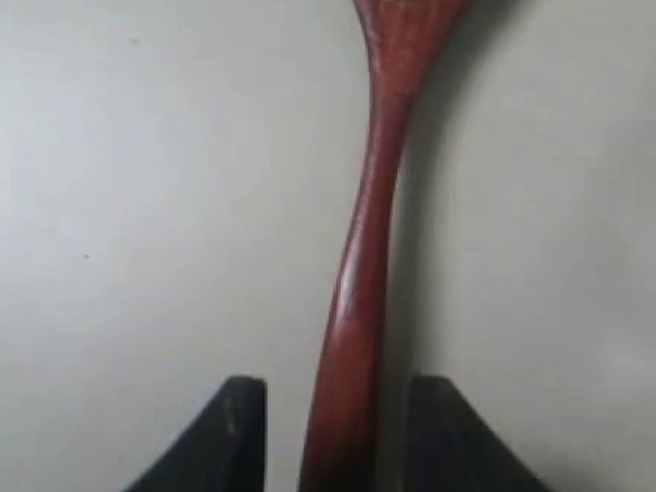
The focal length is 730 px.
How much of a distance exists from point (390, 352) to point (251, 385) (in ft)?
0.16

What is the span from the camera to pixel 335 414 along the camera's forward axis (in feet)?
0.47

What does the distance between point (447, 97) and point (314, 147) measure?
3.2 centimetres

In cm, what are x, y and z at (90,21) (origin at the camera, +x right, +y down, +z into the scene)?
(-5.9, -5.6, 18.5)

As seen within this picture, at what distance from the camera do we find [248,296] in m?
0.16

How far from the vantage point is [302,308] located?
0.16 meters

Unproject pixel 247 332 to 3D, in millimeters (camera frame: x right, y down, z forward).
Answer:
(-17, 19, 159)

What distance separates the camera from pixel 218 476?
0.280 feet

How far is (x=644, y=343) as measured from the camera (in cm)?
14.7

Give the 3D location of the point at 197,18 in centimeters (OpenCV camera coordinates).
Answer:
(-3.2, -5.6, 18.1)

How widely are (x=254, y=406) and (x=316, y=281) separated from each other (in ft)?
0.19

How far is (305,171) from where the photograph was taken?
166 millimetres

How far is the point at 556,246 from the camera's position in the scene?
0.507 ft

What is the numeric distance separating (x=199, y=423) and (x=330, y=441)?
0.05m

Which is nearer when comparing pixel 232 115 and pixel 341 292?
pixel 341 292

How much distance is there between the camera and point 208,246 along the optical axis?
16.5cm

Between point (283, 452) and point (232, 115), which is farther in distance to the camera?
point (232, 115)

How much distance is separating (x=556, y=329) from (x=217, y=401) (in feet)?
0.25

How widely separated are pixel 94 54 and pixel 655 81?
0.13m

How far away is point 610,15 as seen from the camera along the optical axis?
167mm
